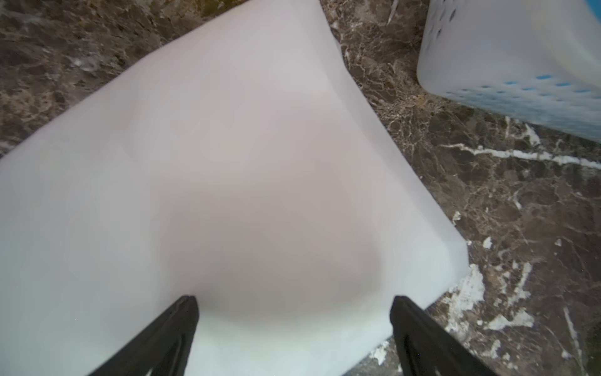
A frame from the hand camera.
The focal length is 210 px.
> Of the point at (187,305) and the point at (430,99), which sits deeper in the scene?
the point at (430,99)
> What's the distance from my viewpoint to the point at (463,265)?
roughly 17.7 cm
> Could you check if the point at (358,43) is closer to the camera than 7 cm?
no
> The point at (494,234) vs the point at (94,43): is the first one nearer the camera?
no
> Estimate the camera's range to the point at (493,201).
roughly 17.9 cm
> What distance separates the point at (94,43) from the point at (494,234)?
roughly 33.1 cm
